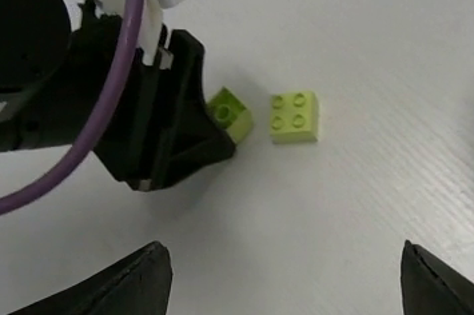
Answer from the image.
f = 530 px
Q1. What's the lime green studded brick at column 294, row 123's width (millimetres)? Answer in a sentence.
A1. To fit around the lime green studded brick at column 294, row 123, the fingers should spread 33 millimetres.

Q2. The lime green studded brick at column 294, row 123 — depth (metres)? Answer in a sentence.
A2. The distance between the lens and the lime green studded brick at column 294, row 123 is 0.366 metres.

